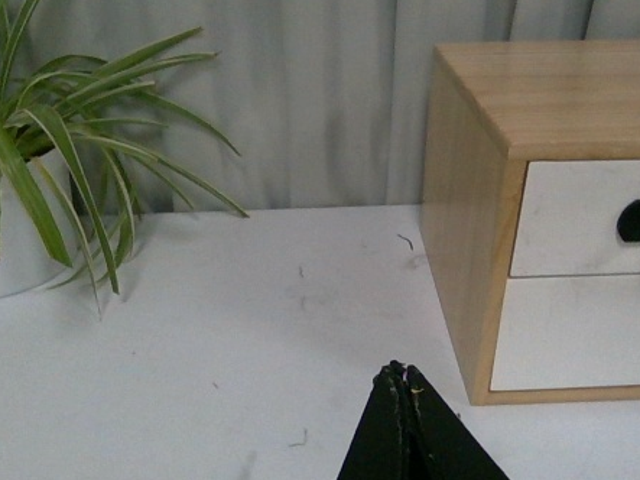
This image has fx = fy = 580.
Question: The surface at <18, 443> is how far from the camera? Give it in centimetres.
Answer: 40.3 centimetres

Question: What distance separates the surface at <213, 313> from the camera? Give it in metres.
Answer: 0.523 metres

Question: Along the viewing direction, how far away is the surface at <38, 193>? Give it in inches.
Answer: 18.4 inches

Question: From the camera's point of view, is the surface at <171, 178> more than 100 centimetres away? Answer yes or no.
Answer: no

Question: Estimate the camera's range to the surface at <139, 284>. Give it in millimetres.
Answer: 562 millimetres

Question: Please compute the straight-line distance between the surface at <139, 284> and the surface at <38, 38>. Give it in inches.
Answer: 10.3 inches

